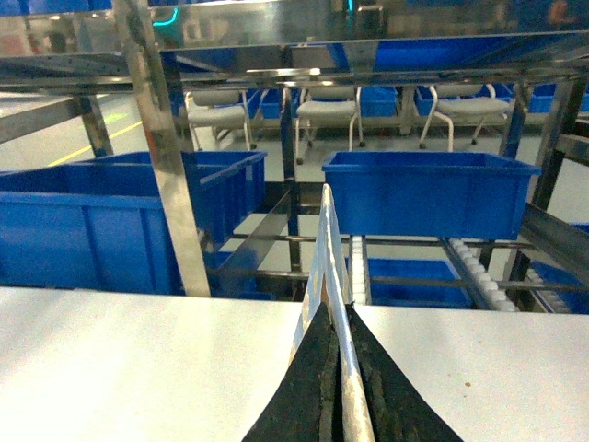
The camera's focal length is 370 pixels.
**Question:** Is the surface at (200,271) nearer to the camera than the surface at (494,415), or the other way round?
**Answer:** surface at (494,415)

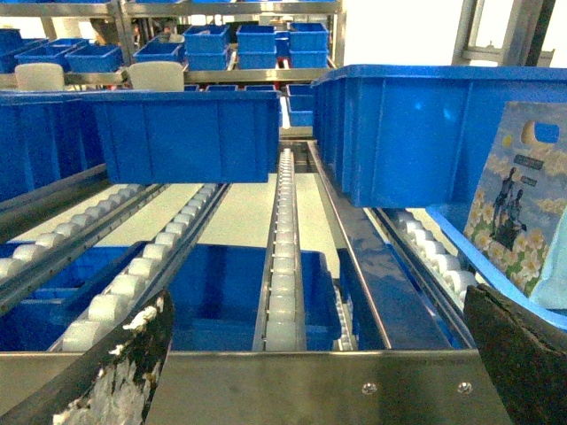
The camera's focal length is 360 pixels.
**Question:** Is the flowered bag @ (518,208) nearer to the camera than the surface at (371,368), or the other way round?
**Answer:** surface at (371,368)

